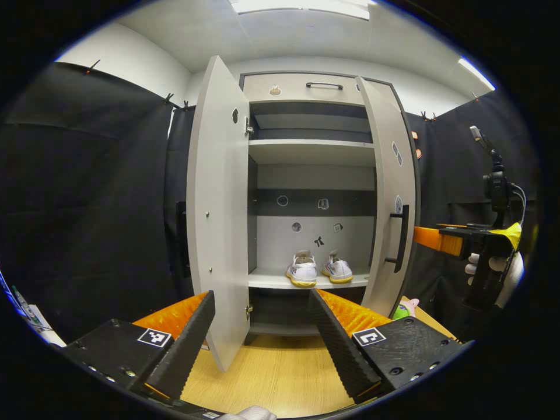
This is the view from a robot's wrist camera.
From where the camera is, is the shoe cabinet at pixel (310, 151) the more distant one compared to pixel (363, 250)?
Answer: no
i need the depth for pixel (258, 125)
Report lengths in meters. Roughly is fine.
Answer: about 0.63 m
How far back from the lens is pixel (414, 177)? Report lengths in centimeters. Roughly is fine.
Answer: about 39 cm
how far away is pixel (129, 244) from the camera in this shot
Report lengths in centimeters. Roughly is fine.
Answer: about 63 cm
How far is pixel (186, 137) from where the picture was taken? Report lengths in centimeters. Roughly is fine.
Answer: about 88 cm
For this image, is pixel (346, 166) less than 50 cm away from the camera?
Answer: no
